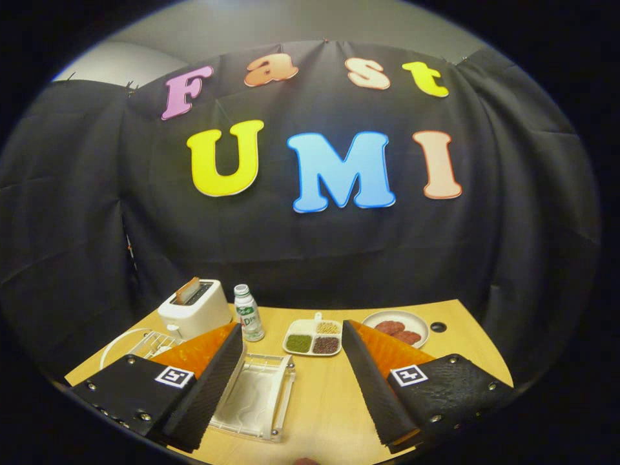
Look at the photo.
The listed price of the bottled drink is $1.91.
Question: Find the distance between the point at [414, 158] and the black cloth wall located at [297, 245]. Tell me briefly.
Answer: About 55.3 cm, straight-line.

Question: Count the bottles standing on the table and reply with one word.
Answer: One

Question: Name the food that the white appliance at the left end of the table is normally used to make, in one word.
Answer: Toast

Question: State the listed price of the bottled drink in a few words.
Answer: $1.91

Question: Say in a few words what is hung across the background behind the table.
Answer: A black cloth with colorful letters

